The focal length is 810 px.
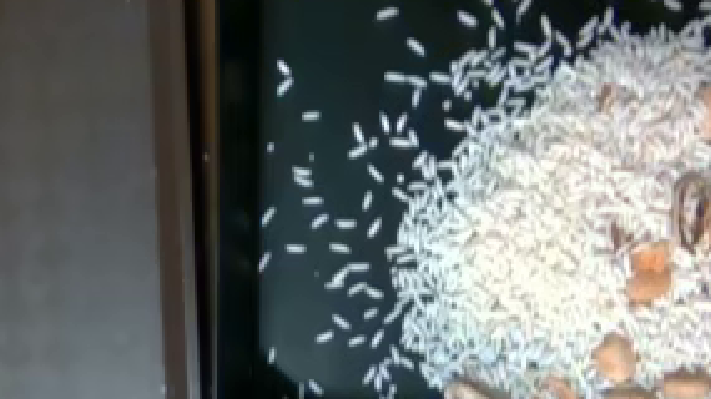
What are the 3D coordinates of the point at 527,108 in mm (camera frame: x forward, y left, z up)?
(276, -52, 28)

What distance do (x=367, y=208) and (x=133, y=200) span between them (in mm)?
79

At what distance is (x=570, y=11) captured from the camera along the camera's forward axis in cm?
27.6

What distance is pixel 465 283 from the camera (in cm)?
27.8

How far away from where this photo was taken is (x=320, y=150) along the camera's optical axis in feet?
0.903

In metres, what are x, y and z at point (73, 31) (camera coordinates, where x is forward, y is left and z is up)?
(0.270, 0.095, 0.058)

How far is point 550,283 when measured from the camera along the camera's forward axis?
27.7 cm

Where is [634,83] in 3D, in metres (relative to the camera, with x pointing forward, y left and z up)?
(0.276, -0.083, 0.034)

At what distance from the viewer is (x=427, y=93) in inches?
10.84

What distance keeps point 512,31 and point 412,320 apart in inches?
3.80

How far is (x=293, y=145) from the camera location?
27.5 cm

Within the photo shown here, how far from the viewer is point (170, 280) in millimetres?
274

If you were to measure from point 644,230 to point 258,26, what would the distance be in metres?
0.138

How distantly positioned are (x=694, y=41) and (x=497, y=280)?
0.299 ft

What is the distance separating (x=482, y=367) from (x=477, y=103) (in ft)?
0.282

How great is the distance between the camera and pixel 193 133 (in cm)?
27.1

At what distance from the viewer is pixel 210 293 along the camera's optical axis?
0.271m

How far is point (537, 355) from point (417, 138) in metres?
0.081
